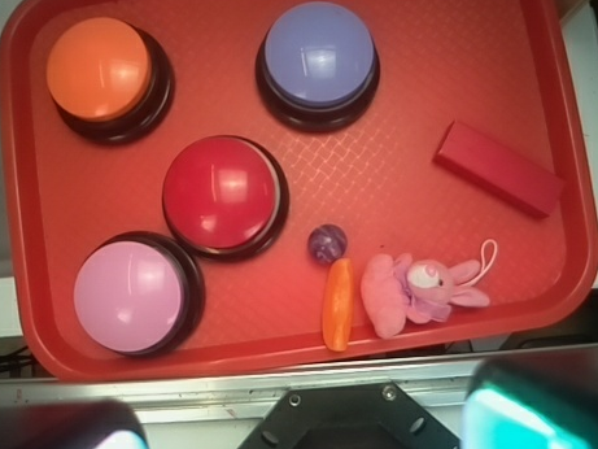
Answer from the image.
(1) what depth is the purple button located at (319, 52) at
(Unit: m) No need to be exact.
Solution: 0.26 metres
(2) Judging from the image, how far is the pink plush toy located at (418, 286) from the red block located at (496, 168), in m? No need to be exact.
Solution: 0.10 metres
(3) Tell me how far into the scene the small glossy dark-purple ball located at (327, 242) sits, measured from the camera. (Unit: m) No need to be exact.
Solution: 0.28 metres
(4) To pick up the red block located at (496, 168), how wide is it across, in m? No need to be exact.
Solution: 0.03 metres
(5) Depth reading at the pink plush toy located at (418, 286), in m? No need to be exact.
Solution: 0.27 metres
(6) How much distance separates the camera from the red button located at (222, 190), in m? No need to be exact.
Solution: 0.26 metres
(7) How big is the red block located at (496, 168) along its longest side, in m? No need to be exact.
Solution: 0.09 metres
